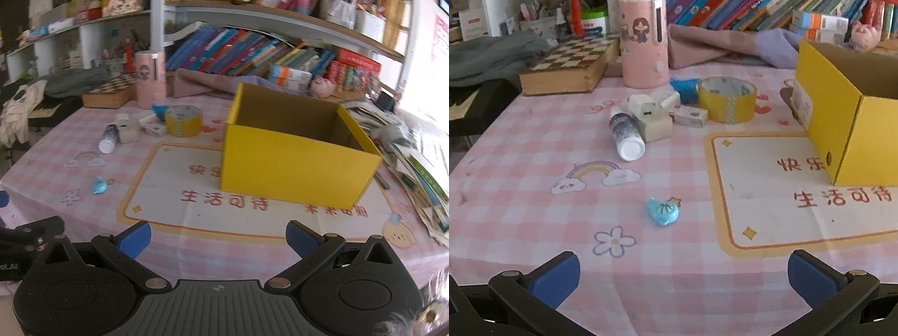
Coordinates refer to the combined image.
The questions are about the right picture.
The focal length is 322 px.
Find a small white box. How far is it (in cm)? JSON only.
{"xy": [691, 116], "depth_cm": 44.6}
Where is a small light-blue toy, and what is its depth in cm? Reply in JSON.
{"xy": [664, 211], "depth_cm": 30.5}
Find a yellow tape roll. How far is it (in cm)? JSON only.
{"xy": [727, 99], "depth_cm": 43.8}
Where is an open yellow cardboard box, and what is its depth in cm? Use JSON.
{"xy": [895, 121], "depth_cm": 28.8}
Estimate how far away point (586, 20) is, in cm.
72.0
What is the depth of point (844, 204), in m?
0.326
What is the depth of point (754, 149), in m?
0.408
